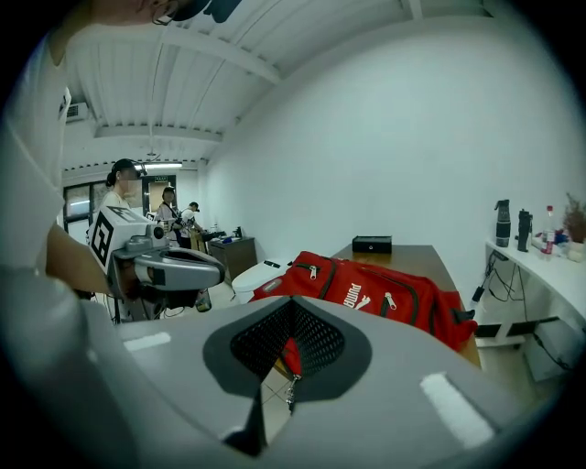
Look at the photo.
Distance of pixel <208, 126> from camera < 90 cm?
[A] Yes [B] No

[B] No

Distance of pixel <314, 136> from camera < 200 cm?
[A] No [B] Yes

[B] Yes

Distance of pixel <236, 160> from camera < 400 cm?
[A] No [B] Yes

[B] Yes

Distance of pixel <391, 131> from camera < 40 cm?
[A] Yes [B] No

[B] No

Distance of pixel <229, 184> from camera < 500 cm?
[A] No [B] Yes

[B] Yes

